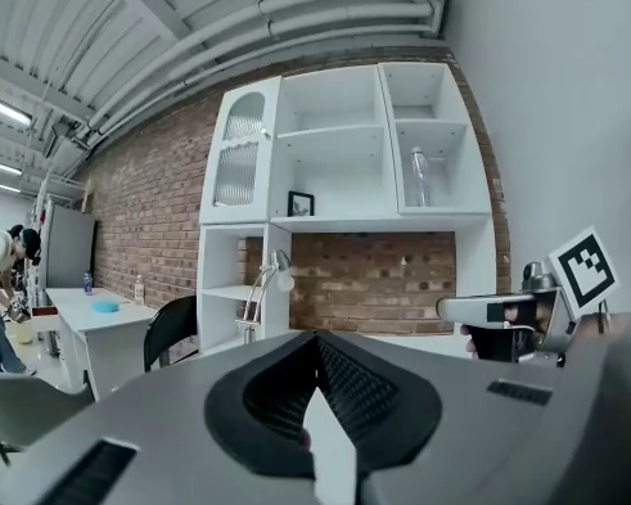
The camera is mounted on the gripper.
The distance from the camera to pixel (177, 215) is 1.11 metres.
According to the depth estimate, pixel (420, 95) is 0.65 metres from the camera.
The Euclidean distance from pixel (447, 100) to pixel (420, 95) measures 0.17 metres.
